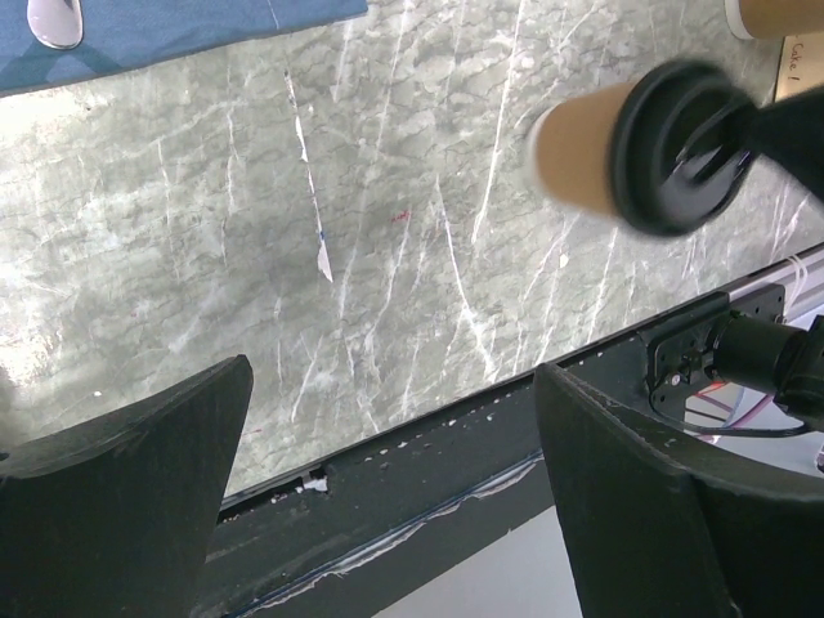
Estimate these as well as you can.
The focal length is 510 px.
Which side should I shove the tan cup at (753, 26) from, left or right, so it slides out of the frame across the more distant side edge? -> right
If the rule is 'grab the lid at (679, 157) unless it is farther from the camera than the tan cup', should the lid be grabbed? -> yes
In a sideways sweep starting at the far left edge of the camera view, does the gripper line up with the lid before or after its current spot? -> after
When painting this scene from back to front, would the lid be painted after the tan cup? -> yes
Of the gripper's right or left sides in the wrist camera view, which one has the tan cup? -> right
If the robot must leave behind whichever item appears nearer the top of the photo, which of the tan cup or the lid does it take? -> the lid
